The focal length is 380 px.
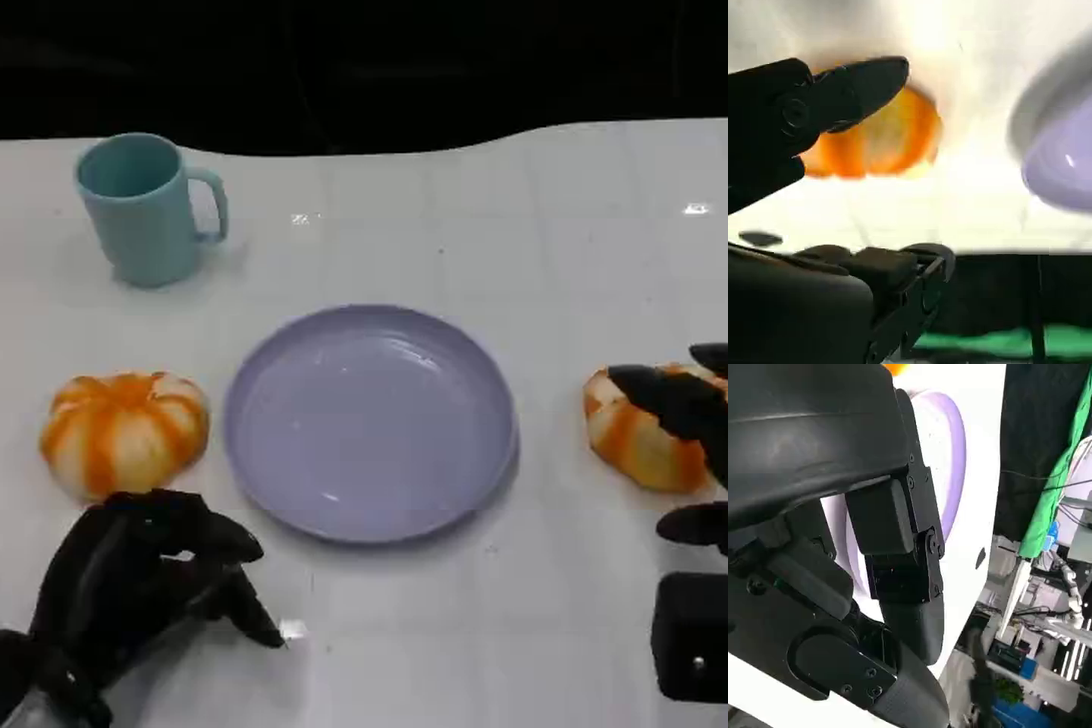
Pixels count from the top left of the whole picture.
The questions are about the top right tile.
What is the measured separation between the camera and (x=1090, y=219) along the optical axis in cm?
40.6

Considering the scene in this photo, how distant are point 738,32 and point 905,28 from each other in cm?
8.0

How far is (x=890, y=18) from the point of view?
171 millimetres

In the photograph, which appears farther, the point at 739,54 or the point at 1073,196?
the point at 1073,196

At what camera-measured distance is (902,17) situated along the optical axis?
170 millimetres

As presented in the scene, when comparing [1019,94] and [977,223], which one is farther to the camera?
[977,223]

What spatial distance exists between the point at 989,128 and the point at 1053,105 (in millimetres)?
41

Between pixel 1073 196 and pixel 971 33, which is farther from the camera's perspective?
pixel 1073 196

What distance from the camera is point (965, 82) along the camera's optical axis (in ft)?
0.685

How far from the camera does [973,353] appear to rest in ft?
3.153

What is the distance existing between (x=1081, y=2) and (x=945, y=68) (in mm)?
65

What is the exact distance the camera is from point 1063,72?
20.2cm

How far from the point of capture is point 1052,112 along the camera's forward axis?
0.221 metres

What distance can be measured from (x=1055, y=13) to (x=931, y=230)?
0.997ft

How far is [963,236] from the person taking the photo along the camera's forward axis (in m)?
0.463

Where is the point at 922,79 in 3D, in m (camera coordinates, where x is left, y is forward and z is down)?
(-0.006, 0.206, -0.055)

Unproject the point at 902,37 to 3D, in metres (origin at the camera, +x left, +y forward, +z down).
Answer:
(0.004, 0.181, -0.068)
